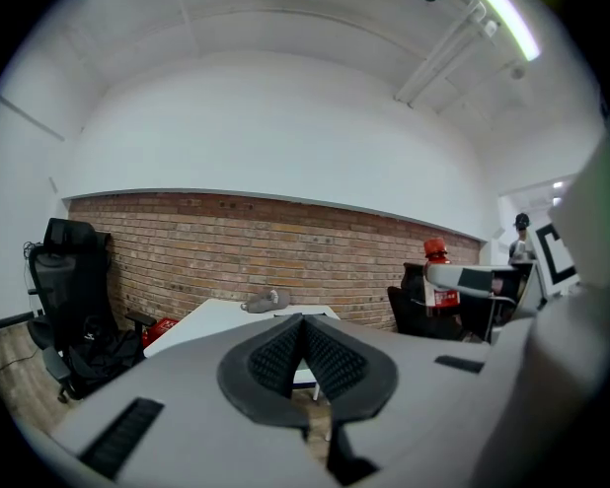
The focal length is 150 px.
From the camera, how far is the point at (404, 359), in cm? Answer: 4.7
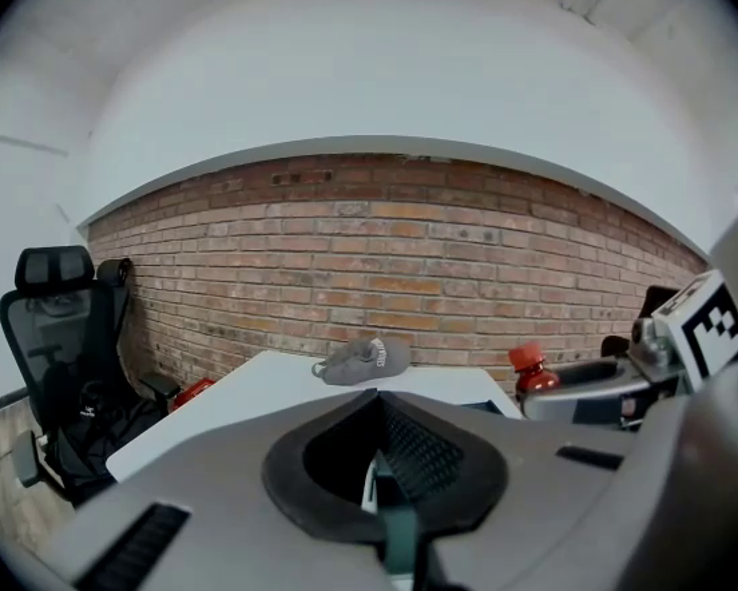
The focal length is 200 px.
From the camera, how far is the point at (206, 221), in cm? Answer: 69.2
